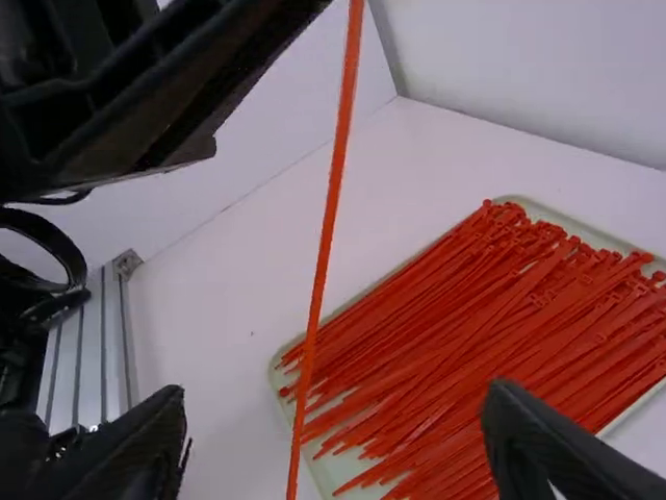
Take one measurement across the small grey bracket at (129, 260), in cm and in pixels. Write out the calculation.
Actual size ≈ 4.8 cm
Edges: (117, 273), (136, 254)
Apparent size = sqrt((136 - 117)^2 + (273 - 254)^2) = 27 px
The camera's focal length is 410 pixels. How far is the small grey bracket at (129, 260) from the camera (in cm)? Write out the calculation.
Depth = focal length * actual size / apparent size = 410 * 4.8 / 27 = 72.9 cm
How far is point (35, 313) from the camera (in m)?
0.66
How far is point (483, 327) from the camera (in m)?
0.40
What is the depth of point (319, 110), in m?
0.80
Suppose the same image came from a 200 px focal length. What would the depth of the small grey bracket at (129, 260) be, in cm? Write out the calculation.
Depth = focal length * actual size / apparent size = 200 * 4.8 / 27 = 35.6 cm
